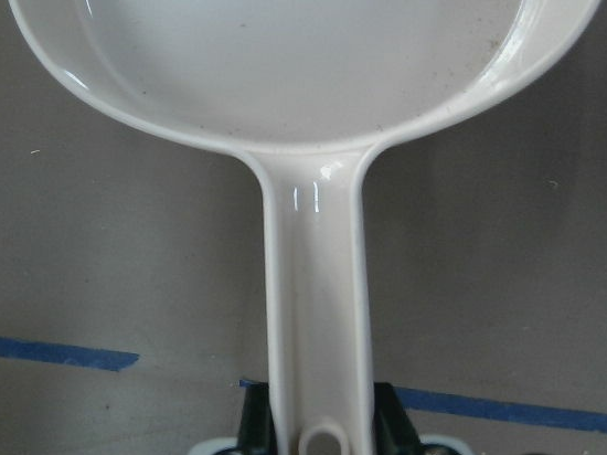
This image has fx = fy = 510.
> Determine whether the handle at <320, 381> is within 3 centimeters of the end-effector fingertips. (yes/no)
yes
